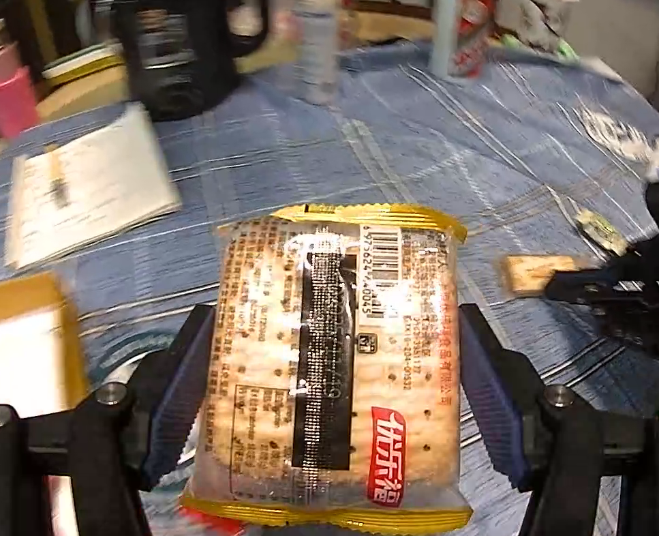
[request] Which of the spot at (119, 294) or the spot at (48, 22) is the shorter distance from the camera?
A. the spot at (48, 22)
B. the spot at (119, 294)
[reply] B
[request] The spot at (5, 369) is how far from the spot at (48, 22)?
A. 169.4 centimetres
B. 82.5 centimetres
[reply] A
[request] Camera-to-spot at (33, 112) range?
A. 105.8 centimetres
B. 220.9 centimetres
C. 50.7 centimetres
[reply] C
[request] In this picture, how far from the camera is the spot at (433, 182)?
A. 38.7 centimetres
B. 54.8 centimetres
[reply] A
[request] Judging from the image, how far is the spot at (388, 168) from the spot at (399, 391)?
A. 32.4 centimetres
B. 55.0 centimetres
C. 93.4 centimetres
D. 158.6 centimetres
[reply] A
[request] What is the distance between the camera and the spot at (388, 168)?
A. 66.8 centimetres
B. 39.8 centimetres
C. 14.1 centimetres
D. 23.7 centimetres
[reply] B
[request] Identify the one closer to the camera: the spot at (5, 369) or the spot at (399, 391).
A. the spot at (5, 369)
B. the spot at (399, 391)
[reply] B
